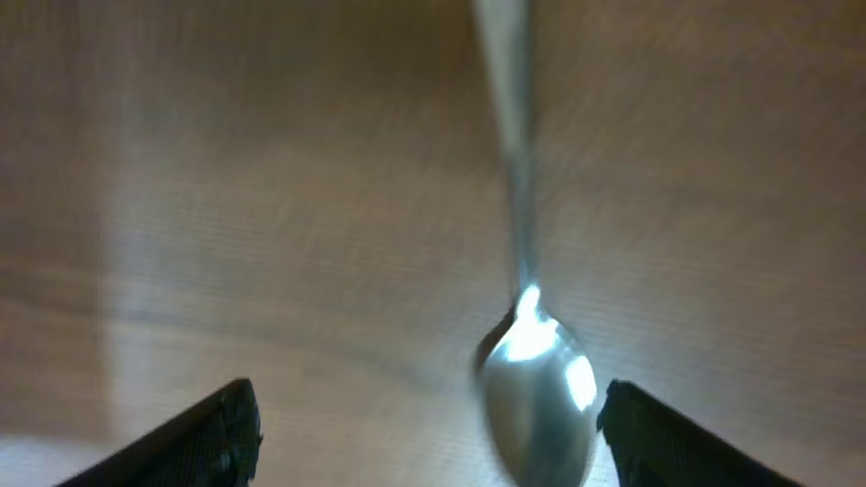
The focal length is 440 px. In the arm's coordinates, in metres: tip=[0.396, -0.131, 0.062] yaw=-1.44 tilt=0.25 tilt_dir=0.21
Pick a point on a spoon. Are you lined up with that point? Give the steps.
Spoon: pixel (533, 369)
Where the gripper would land: (433, 299)
Offset right in the image ≈ 0.039 m
Offset up in the image ≈ -0.026 m
Image right, in the arm's axes = (cos(yaw), sin(yaw)) = (cos(-1.44), sin(-1.44)) = (0.130, -0.991)
Image up, in the arm's axes = (-sin(yaw), cos(yaw)) = (0.991, 0.130)
Move = offset right · image right + offset up · image up = 0.039 · (0.130, -0.991) + (-0.026) · (0.991, 0.130) = (-0.021, -0.042) m
Target = tip + move = (0.396, -0.131) + (-0.021, -0.042) = (0.375, -0.173) m
Distance to move = √((-0.021)² + (-0.042)²) = 0.047 m
Lined up (within 0.02 m)? 0.047 ≥ 0.02, so no
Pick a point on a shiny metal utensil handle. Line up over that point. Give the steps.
Shiny metal utensil handle: pixel (504, 49)
Where the gripper would land: (433, 299)
Offset right in the image ≈ 0.024 m
Offset up in the image ≈ 0.089 m
Image right, in the arm's axes = (cos(yaw), sin(yaw)) = (cos(-1.44), sin(-1.44)) = (0.130, -0.991)
Image up, in the arm's axes = (-sin(yaw), cos(yaw)) = (0.991, 0.130)
Move = offset right · image right + offset up · image up = 0.024 · (0.130, -0.991) + 0.089 · (0.991, 0.130) = (0.091, -0.012) m
Target = tip + move = (0.396, -0.131) + (0.091, -0.012) = (0.487, -0.143) m
Distance to move = √(0.091² + (-0.012)²) = 0.092 m
Already lined up (within 0.02 m)? 0.092 ≥ 0.02, so no
